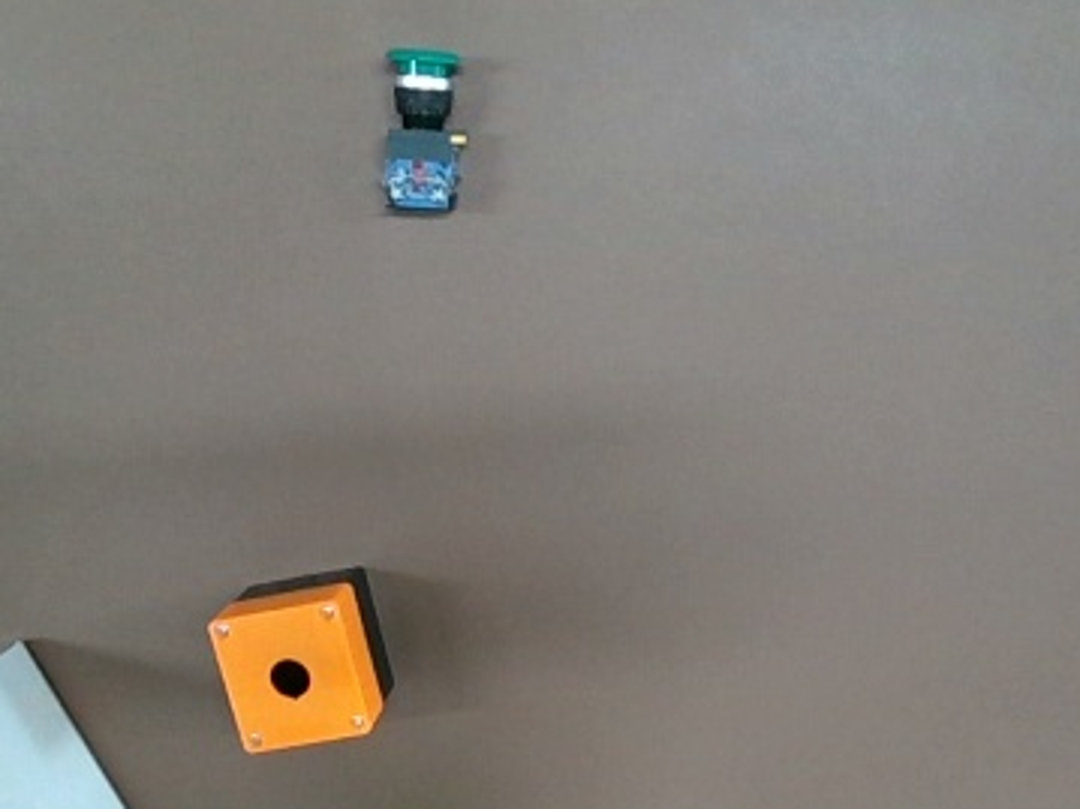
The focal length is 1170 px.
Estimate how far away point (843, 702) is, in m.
0.688
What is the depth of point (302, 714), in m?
0.628
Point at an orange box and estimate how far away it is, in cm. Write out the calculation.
Position in the image: (302, 648)
Opposite edges: (225, 682), (379, 643)
Size in pixels = √((379 - 225)² + (682 - 643)²) = 159 px
Actual size ≈ 8.4 cm
Depth = focal length × actual size / size in pixels = 1170 × 8.4 / 159 = 61.8 cm
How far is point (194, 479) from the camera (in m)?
0.658
